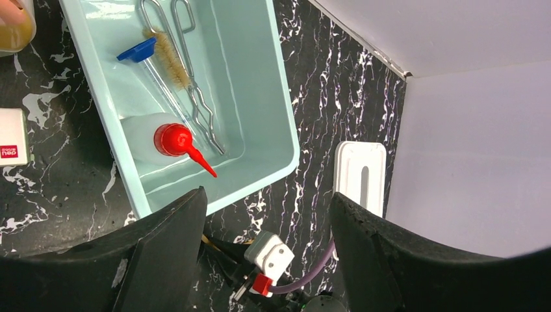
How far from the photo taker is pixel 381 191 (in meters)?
0.788

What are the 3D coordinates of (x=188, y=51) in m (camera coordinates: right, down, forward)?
(-0.121, -0.159, 0.413)

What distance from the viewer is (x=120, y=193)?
1.222 ft

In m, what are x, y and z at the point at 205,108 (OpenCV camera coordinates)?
(-0.101, -0.078, 0.434)

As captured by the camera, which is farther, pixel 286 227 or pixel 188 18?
pixel 286 227

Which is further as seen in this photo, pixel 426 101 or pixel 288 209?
pixel 426 101

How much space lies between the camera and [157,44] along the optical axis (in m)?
0.370

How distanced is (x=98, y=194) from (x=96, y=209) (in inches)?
0.76

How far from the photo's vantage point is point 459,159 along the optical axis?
761 millimetres

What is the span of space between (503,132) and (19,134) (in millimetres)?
944

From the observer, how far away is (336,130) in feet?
2.178

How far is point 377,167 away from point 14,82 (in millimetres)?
748

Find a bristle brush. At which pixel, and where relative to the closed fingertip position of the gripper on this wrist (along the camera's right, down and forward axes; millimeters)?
(170, 55), offset (-134, -158, 231)

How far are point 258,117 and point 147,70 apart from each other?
0.163 metres

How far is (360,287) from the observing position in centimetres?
9.6

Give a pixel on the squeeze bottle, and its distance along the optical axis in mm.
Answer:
[153,138], 283 mm

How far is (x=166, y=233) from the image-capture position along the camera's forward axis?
0.300ft

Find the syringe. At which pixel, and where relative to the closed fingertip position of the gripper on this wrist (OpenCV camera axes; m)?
(159, 81), offset (-0.151, -0.125, 0.238)

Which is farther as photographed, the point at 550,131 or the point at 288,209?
the point at 550,131

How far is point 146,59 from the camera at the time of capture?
37.2cm
